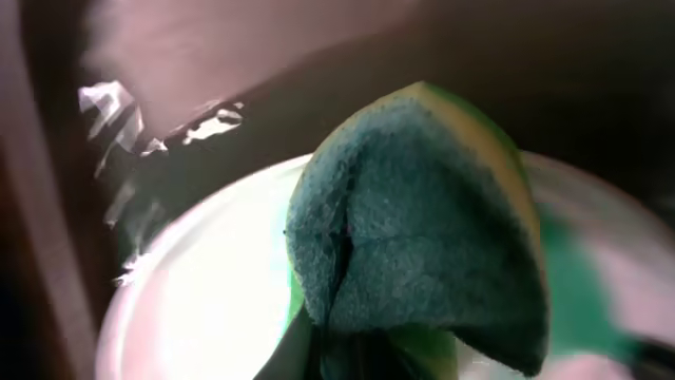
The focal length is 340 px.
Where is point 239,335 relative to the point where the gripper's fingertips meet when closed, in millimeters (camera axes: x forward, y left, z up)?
(26, 34, -18)

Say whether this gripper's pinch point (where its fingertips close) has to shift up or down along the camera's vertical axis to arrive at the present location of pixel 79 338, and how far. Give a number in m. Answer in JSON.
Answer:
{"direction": "down", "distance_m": 0.022}

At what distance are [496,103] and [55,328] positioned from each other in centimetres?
17.2

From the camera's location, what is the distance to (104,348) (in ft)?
0.423

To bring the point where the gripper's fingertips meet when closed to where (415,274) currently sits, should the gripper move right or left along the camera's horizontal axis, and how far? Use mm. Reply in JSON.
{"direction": "right", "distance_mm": 18}

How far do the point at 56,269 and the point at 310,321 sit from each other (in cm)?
10.2

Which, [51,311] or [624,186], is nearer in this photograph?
[624,186]

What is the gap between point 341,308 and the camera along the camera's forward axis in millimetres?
75

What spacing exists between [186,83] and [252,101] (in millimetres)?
19

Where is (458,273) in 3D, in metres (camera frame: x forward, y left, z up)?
(0.074, -0.026, -0.018)

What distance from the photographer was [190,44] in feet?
0.305

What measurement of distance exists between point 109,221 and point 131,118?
0.118ft

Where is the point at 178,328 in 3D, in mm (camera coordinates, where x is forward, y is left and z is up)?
(122, 57, -49)

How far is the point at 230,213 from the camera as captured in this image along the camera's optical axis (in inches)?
4.22

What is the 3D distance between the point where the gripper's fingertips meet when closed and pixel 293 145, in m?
0.049

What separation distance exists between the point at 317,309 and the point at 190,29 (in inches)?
3.15

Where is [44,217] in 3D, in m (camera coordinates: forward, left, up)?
(0.112, 0.097, -0.009)

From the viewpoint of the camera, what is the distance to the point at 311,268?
7.8 cm

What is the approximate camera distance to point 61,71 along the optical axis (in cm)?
9.6

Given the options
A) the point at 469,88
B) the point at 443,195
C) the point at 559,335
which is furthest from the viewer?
the point at 559,335

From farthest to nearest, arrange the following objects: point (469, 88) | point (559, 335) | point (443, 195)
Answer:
point (559, 335)
point (469, 88)
point (443, 195)

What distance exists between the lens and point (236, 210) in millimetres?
107

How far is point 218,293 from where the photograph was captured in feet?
0.383

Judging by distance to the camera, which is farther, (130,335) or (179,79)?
(130,335)

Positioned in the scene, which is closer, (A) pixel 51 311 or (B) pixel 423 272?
(B) pixel 423 272

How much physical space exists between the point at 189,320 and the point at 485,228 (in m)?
0.104

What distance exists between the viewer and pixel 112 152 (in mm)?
104
